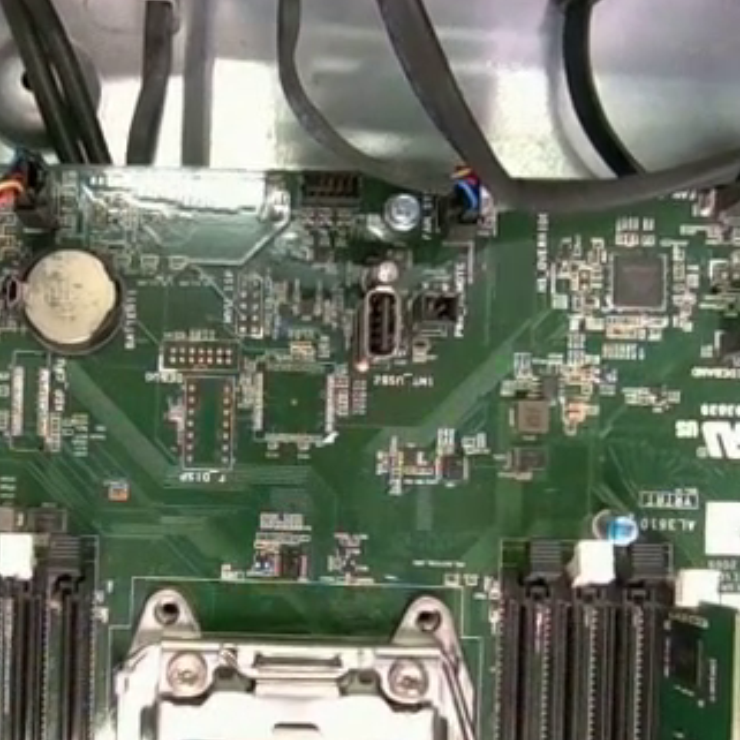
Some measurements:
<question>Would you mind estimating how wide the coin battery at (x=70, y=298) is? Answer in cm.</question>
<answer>approximately 2.1 cm</answer>
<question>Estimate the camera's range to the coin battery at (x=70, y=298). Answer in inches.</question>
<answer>approximately 7.5 in</answer>
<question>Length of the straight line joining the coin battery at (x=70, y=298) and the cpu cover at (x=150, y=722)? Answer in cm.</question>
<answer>approximately 9.1 cm</answer>
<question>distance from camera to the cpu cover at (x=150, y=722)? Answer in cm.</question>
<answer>approximately 19.3 cm</answer>
